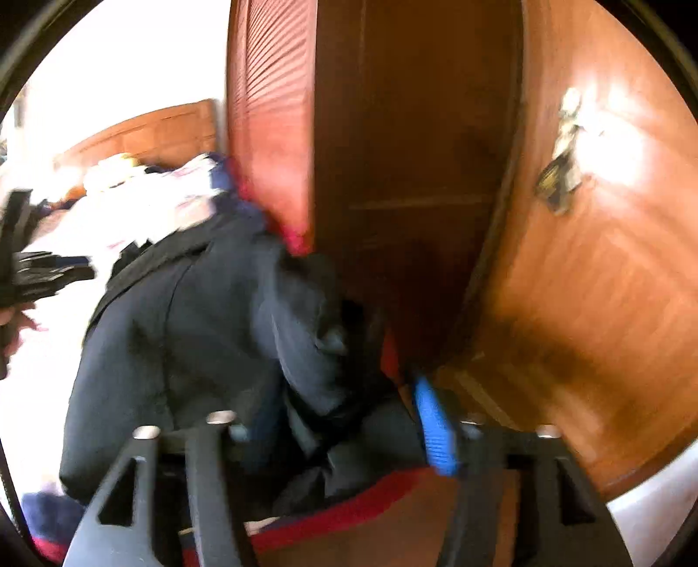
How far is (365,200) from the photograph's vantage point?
1.477ft

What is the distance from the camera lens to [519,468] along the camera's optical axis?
0.060 metres

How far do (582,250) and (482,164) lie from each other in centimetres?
29.8

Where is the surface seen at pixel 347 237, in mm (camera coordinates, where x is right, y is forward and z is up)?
(-3, 479, 109)

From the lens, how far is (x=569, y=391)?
20.50 inches

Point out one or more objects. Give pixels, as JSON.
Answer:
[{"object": "dark navy garment", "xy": [209, 349]}]

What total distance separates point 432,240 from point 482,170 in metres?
0.211

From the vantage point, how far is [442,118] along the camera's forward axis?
412mm

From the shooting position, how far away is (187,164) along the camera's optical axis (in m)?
1.184

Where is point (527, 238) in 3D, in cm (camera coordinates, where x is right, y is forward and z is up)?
(43.6, 56.4, 14.9)

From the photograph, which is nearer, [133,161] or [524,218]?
[524,218]

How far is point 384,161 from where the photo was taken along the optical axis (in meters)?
0.420

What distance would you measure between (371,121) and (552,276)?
20.65 inches

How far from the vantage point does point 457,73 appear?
1.178ft

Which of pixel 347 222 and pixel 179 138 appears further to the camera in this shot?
pixel 179 138

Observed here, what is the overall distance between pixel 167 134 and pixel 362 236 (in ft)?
5.682

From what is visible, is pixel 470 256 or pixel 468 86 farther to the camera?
pixel 470 256

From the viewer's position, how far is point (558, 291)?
1.703ft
